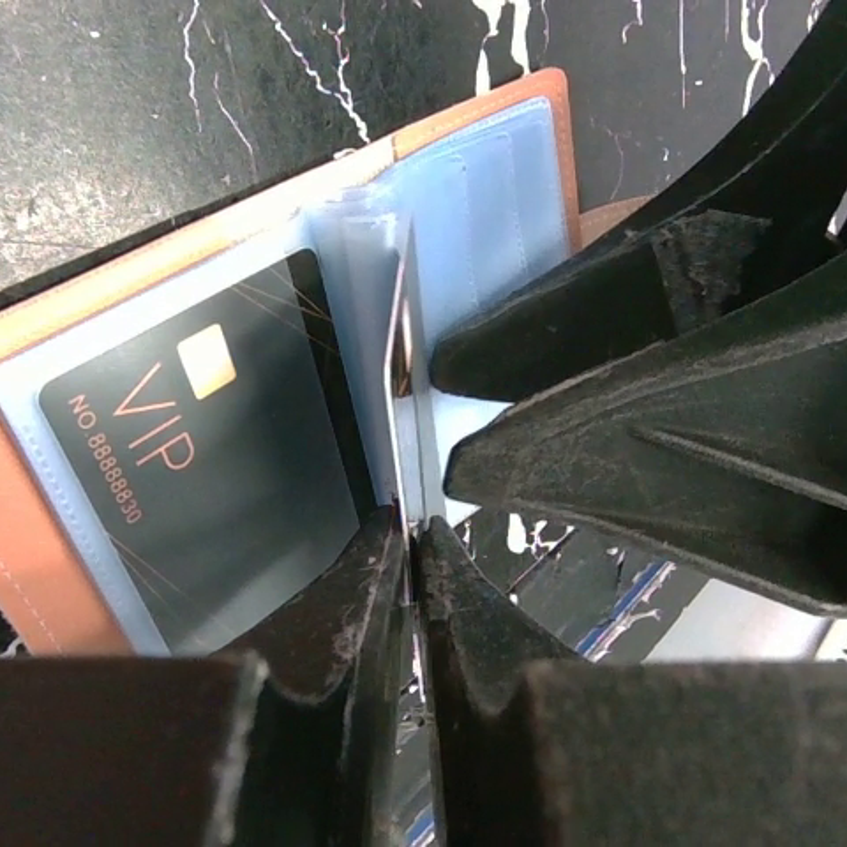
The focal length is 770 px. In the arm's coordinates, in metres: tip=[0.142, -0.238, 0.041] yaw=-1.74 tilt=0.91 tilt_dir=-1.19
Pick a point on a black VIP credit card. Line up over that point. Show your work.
Black VIP credit card: at (202, 419)
Where the gripper would land: (330, 482)
Gap right in the image ≈ -0.029 m
Gap up in the image ≈ 0.025 m
Image right, in the arm's axes = (cos(yaw), sin(yaw)) = (cos(-1.74), sin(-1.74)) = (-0.168, -0.986)
Image up, in the arm's axes = (-sin(yaw), cos(yaw)) = (0.986, -0.168)
Move = gap right × image right + gap up × image up = -0.029 × (-0.168, -0.986) + 0.025 × (0.986, -0.168) = (0.030, 0.024) m
New position = tip + move = (0.142, -0.238) + (0.030, 0.024) = (0.172, -0.214) m
Distance to move = √(0.030² + 0.024²) = 0.038 m
Lined up before moving (within 0.02 m)? 0.038 ≥ 0.02, so no
